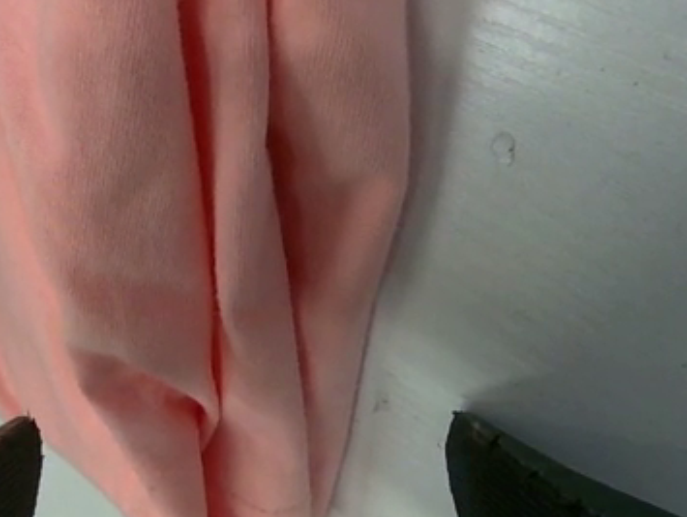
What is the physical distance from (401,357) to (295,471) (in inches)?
1.36

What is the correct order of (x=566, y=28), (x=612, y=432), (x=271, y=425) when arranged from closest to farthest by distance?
(x=566, y=28) < (x=612, y=432) < (x=271, y=425)

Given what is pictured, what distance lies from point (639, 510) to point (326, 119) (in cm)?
6.8

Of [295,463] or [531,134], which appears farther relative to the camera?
[295,463]

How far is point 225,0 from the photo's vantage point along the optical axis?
0.332 ft

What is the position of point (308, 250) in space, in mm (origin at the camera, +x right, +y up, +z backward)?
(-6, 1, -134)

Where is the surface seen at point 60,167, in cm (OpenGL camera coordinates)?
(-4.2, 1.4, -11.0)

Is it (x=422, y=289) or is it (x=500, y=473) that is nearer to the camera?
(x=500, y=473)

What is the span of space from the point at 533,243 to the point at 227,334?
5.4 cm

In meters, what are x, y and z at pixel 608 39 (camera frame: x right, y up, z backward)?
(0.033, 0.028, -0.103)

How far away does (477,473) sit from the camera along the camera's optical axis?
0.128 m

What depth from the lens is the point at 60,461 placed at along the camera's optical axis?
0.297 meters

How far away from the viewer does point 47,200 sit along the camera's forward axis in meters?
0.115

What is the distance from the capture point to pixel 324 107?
11.4 centimetres

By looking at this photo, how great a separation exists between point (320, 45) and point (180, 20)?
0.76 inches

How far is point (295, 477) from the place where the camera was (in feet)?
0.527

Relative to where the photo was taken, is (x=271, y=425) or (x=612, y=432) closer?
(x=612, y=432)

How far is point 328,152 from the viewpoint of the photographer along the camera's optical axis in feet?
0.392

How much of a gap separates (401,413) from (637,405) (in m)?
0.049

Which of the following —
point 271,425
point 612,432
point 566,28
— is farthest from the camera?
point 271,425

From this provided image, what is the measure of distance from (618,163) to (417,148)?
3.2 centimetres

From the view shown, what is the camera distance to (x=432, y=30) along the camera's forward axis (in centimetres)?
11.7

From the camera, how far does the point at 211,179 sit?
11.7 centimetres
